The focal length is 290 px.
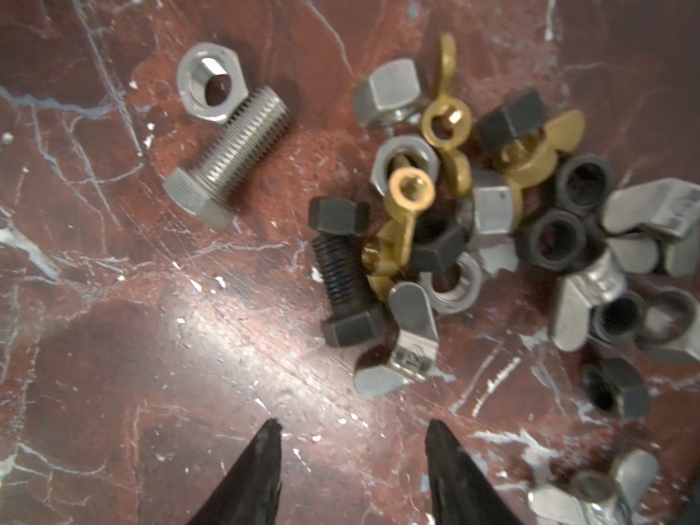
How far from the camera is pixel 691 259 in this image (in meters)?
0.12

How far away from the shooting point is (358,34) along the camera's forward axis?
11.3 cm

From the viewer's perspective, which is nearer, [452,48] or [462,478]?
[462,478]

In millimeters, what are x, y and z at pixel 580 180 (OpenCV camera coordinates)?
(86, -29, 109)

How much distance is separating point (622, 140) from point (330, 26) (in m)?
0.12

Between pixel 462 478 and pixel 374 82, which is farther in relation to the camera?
pixel 374 82

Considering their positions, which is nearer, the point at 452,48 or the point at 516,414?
the point at 452,48

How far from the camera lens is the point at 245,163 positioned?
10.8 centimetres

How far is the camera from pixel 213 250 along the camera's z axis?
0.13 metres

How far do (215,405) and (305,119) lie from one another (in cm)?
12.6

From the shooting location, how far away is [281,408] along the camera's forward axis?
0.452 ft

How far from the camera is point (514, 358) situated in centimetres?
13.0

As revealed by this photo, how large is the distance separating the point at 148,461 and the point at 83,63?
0.545ft

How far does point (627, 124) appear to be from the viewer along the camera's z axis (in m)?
0.12

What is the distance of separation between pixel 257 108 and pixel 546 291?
134 millimetres

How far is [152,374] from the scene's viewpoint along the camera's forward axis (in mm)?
137

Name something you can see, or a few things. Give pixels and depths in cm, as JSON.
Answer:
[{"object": "silver bolt", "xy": [231, 154], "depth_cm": 10.5}, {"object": "black bolt", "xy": [345, 282], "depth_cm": 11.1}, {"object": "worktop", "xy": [100, 364], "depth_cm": 13.7}, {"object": "silver wing nut", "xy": [409, 336], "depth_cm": 11.5}]

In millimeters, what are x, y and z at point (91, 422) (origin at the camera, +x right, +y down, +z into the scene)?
(-124, 72, 142)
